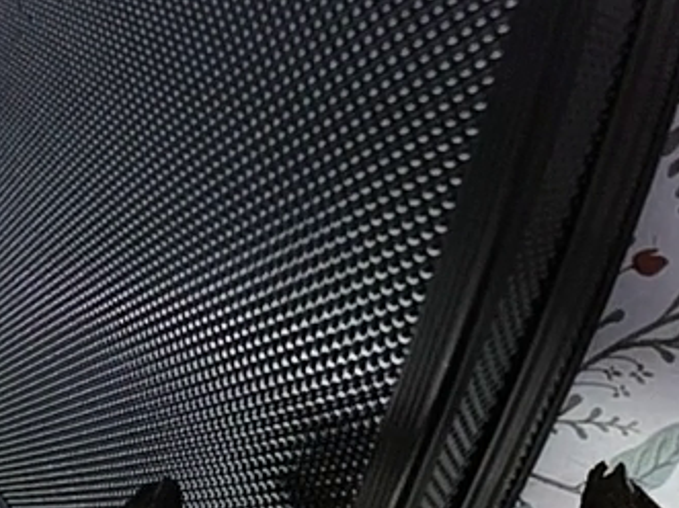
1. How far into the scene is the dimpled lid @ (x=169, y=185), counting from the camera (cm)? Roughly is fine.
12 cm.
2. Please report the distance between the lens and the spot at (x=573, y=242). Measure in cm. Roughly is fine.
9 cm.
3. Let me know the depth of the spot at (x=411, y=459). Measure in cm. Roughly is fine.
9 cm.
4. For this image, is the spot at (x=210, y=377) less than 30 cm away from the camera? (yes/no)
Yes.
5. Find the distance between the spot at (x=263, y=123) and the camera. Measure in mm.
101 mm.
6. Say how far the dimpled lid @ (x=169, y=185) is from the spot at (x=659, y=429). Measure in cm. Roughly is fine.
10 cm.
